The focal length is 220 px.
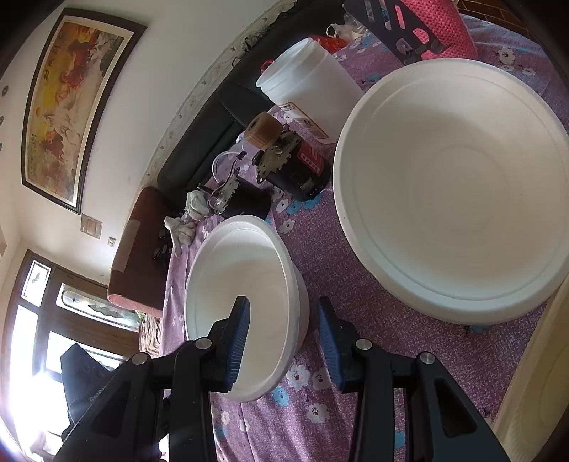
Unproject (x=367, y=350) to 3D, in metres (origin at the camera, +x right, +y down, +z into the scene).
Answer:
(0.033, 0.040, 0.072)

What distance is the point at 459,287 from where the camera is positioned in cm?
7.4

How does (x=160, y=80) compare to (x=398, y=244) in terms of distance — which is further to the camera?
(x=160, y=80)

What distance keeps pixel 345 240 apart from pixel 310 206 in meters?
0.064

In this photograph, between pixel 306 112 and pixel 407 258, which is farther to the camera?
pixel 306 112

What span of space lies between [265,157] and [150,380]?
0.731ft

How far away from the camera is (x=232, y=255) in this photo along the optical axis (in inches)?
8.29

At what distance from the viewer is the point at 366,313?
14.0 centimetres

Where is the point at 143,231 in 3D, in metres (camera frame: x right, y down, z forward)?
(-0.971, -0.097, 1.336)

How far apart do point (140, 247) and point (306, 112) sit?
1446 millimetres

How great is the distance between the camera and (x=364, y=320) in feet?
0.457

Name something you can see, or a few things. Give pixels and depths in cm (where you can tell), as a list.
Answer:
- white plastic jar (306, 89): 16.7 cm
- cream plate (533, 384)
- large white bowl (459, 185): 10.7 cm

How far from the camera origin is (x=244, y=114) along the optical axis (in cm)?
106.5

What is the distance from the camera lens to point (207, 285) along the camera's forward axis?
21.7 centimetres

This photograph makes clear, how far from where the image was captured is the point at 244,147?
266mm

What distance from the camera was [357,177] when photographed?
12.3 cm

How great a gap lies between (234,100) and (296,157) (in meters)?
1.158

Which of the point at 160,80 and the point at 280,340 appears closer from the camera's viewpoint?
the point at 280,340
